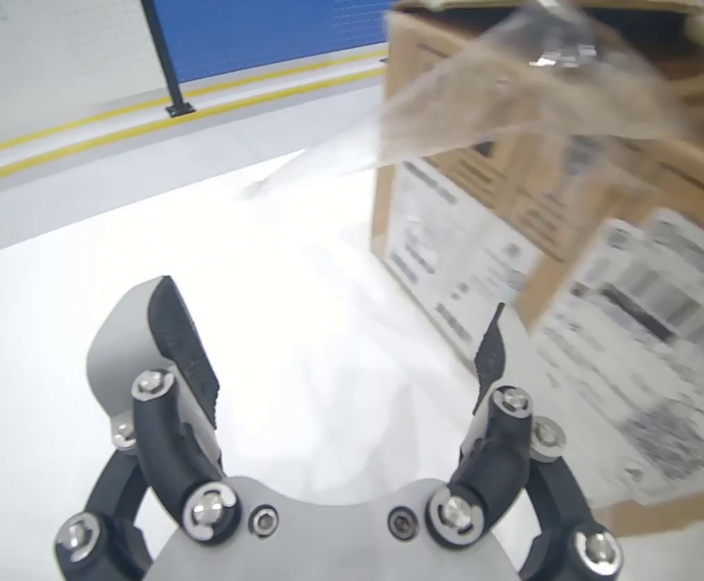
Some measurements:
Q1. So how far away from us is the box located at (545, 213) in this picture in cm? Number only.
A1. 13.2

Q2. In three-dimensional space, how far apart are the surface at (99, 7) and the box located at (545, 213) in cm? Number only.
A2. 200.8

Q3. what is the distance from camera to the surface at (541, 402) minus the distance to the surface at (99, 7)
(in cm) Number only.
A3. -116.8

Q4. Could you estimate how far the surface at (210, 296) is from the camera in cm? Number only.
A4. 24.6

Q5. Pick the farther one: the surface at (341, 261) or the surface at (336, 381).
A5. surface at (341, 261)

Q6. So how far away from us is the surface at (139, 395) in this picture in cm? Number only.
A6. 7.1

